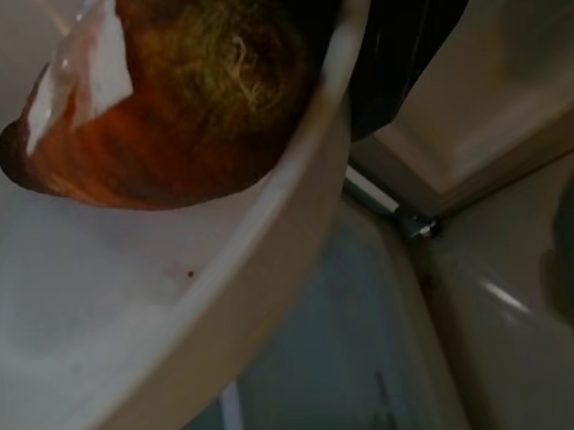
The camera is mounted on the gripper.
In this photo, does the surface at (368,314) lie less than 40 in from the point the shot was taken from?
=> Yes
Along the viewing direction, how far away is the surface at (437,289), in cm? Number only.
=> 57.8
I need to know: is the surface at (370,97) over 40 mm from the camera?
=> Yes
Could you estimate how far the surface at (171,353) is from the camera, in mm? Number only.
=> 62
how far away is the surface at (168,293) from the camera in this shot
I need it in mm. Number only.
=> 123
